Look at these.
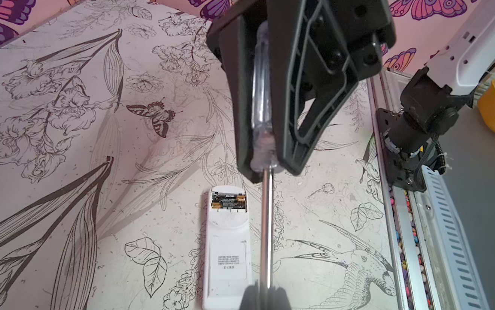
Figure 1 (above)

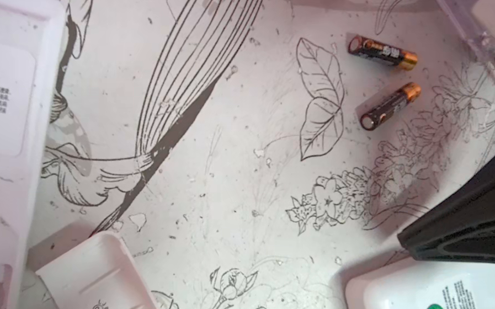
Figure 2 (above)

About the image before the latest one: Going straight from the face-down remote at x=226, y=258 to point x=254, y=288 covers 8.7 in.
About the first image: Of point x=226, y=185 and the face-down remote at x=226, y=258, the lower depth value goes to the face-down remote at x=226, y=258.
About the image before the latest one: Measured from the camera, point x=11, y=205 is 12.4 in away.
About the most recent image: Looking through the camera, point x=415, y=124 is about 10.0 in away.
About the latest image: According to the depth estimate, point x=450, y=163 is 10.4 in from the camera.
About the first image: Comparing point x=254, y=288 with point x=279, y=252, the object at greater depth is point x=279, y=252.
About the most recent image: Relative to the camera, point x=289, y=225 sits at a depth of 7.9 in.
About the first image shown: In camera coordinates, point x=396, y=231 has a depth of 14.9 in.
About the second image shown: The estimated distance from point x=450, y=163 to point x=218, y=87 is 6.4 in.
